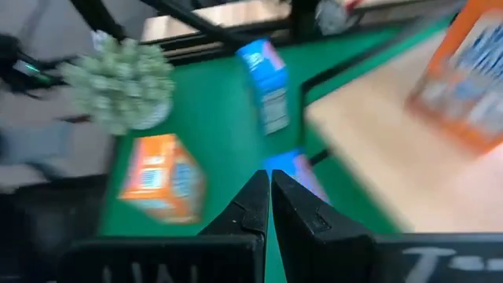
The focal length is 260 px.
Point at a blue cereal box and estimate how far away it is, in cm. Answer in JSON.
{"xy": [268, 74], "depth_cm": 31.7}
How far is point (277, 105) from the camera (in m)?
0.356
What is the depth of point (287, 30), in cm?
52.1
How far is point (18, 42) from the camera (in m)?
0.550
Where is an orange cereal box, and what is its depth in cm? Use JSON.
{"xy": [457, 97], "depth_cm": 19.5}
